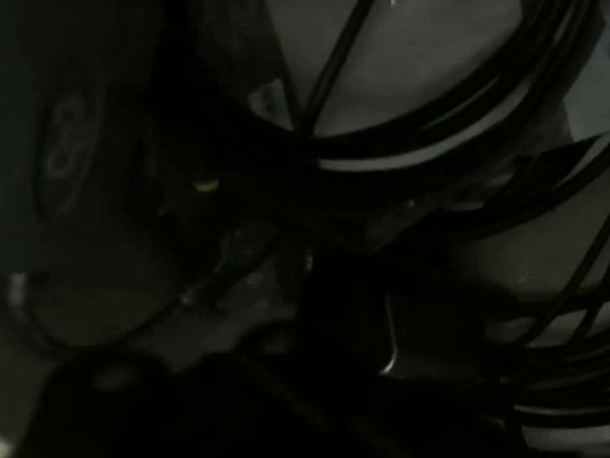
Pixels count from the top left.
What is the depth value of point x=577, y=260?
~316 millimeters.
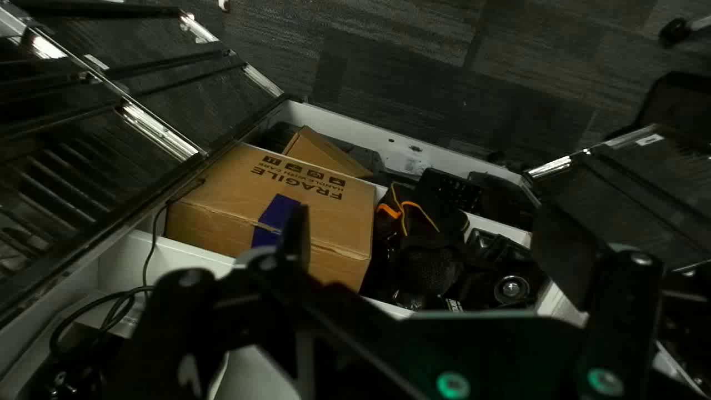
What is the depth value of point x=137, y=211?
~491 millimeters.
